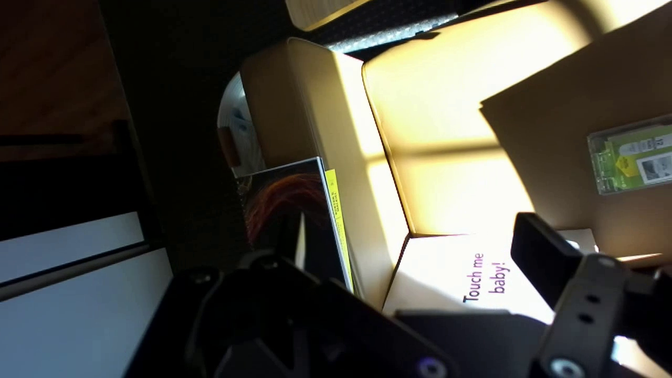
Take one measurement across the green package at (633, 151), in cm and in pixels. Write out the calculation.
True span ≈ 9.3 cm
Edges: (628, 125), (641, 187)
Apparent span = √((641 - 628)² + (187 - 125)²) = 63 px
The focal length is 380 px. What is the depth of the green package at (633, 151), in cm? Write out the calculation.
Distance = focal length · true span / apparent span = 380 · 9.3 / 63 = 56.1 cm
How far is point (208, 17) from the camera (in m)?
1.553
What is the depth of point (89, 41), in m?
1.961
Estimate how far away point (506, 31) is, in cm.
62.0
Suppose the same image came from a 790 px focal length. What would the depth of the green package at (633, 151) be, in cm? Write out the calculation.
Distance = focal length · true span / apparent span = 790 · 9.3 / 63 = 116.6 cm
